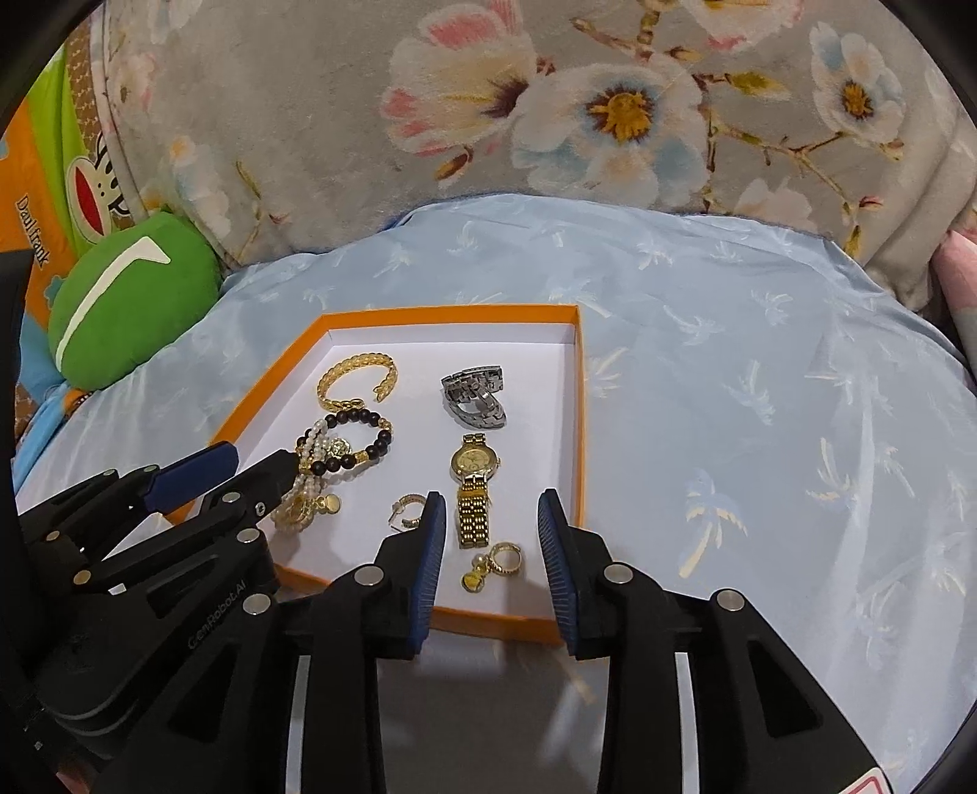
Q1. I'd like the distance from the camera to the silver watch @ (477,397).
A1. 8.5 inches.

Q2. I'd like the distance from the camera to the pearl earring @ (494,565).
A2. 5.8 inches.

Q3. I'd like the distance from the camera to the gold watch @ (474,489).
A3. 6.8 inches.

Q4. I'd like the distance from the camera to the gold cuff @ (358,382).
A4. 10.1 inches.

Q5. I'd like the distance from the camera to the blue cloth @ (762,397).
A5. 7.8 inches.

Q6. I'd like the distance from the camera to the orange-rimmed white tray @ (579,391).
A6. 7.4 inches.

